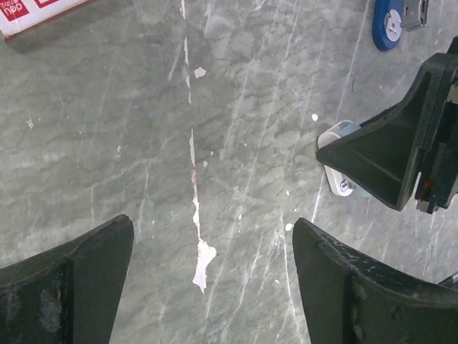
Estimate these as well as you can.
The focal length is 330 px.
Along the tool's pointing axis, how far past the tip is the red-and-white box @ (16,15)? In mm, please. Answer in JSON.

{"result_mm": 71}

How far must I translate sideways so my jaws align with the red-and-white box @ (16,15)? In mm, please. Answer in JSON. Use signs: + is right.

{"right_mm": -90}

